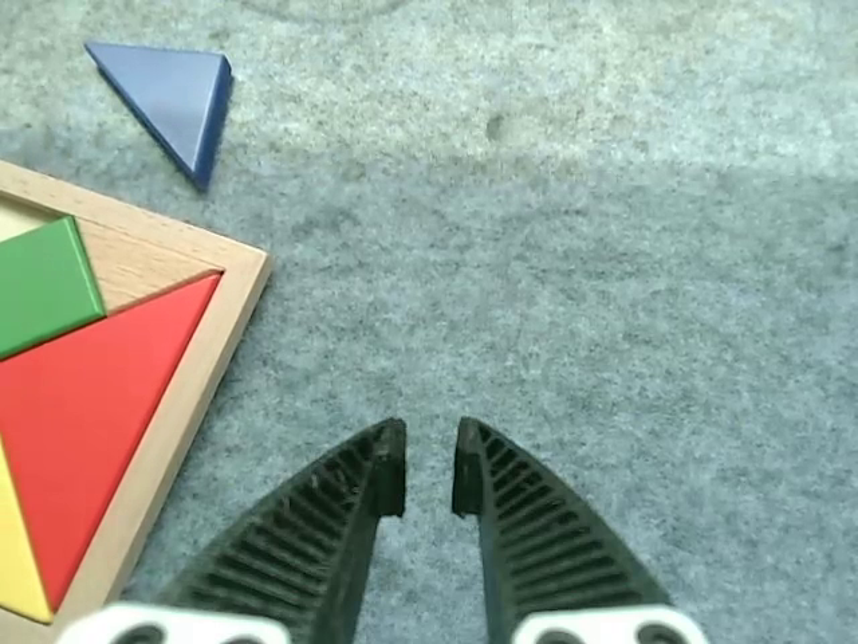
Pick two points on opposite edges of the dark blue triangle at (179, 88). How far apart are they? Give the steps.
Actual span ≈ 3.4 cm
Opposite edges: (139, 122), (221, 54)
Span in the image = √((221 − 139)² + (122 − 54)²) = 107 px
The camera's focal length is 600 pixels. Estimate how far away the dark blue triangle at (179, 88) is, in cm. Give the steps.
Depth = focal length × actual span / span in the image = 600 × 3.4 / 107 = 19.1 cm
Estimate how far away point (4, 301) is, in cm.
17.0
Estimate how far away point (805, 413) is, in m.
0.178
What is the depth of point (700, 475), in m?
0.171
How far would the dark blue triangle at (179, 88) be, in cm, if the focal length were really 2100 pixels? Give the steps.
Depth = focal length × actual span / span in the image = 2100 × 3.4 / 107 = 66.7 cm
